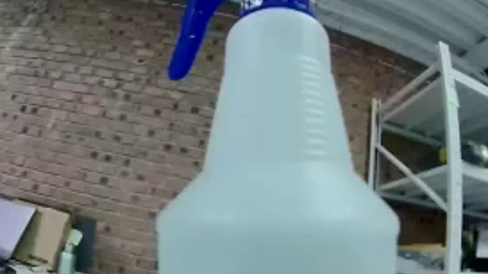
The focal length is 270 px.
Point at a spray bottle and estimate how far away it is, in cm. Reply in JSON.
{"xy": [276, 246], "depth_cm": 5.5}
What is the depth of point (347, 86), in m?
1.635
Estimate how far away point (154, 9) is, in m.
1.463
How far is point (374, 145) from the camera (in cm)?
149.7
